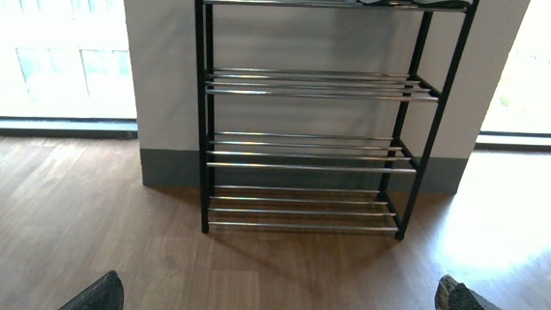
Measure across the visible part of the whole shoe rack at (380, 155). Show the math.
True size: about 51.5 cm
Edges: (198, 102), (446, 104)
Size in pixels = sqrt((446 - 198)^2 + (104 - 102)^2) = 248 px
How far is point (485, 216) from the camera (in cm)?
101.9
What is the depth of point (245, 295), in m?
0.777
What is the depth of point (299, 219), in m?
0.991
